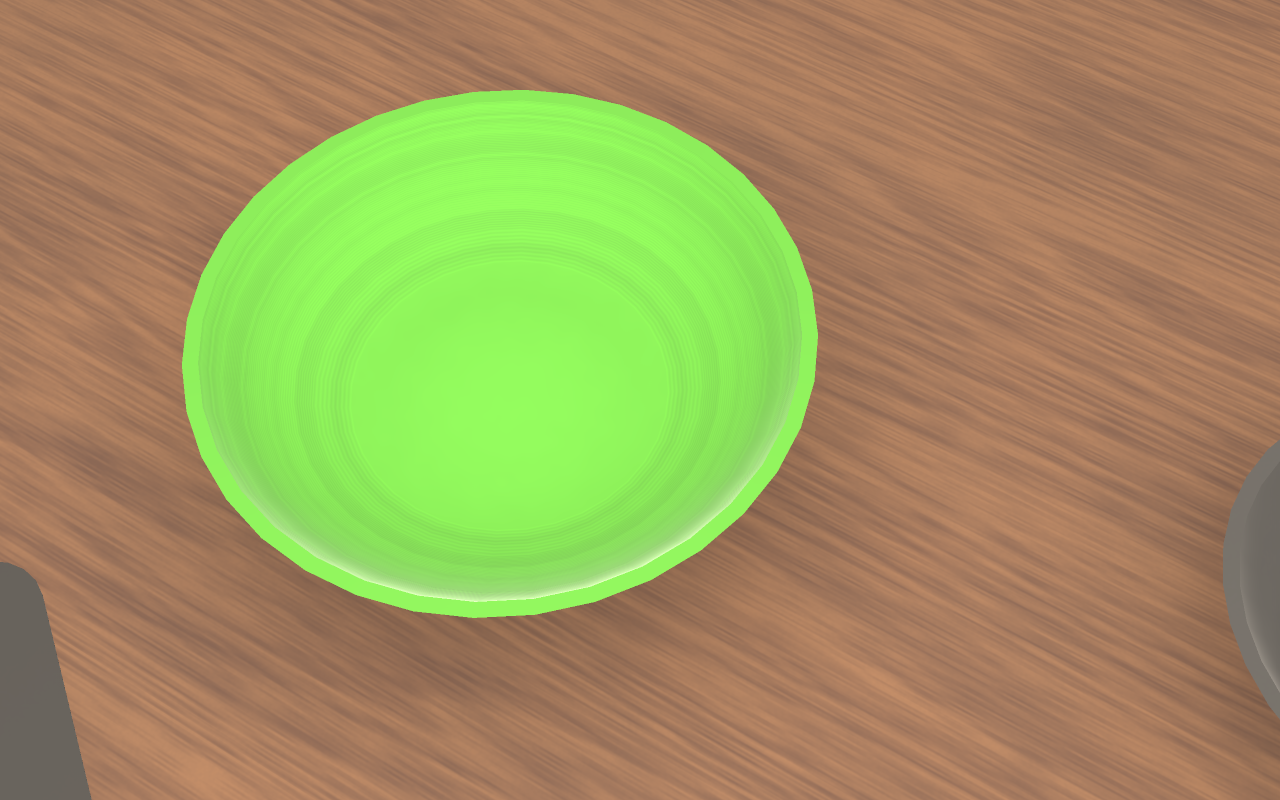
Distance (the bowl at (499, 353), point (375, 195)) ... 4.3 centimetres.
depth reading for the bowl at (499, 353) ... 33.3 centimetres.
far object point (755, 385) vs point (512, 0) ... Point (512, 0).
